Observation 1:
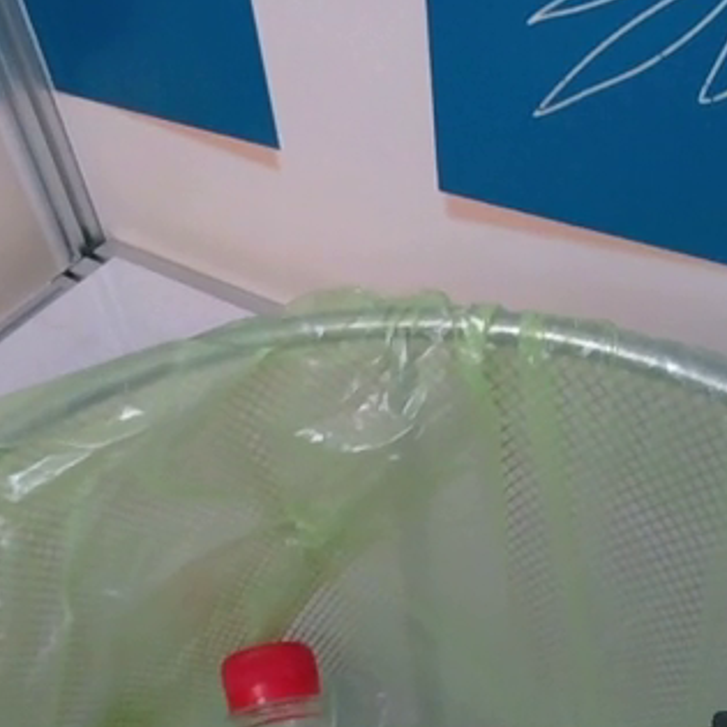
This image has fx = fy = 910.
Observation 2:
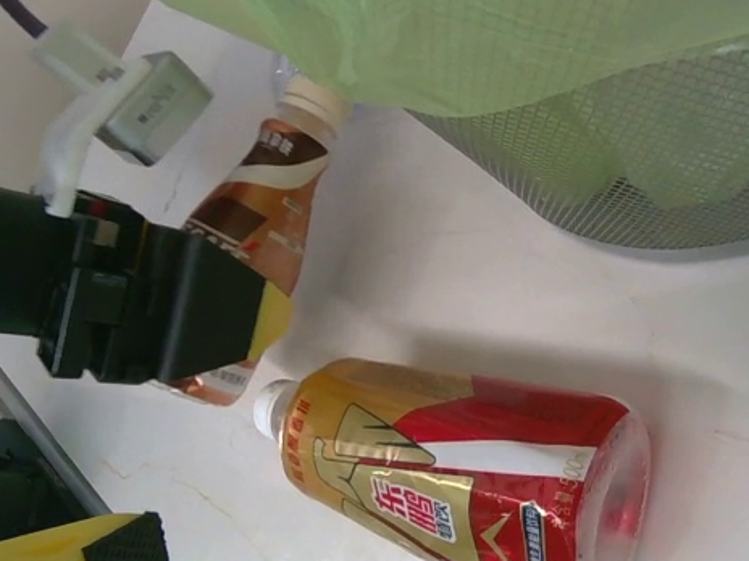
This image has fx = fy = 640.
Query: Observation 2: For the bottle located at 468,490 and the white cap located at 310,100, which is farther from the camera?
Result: I think the white cap.
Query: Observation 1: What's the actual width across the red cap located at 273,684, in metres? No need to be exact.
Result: Best guess: 0.02 m.
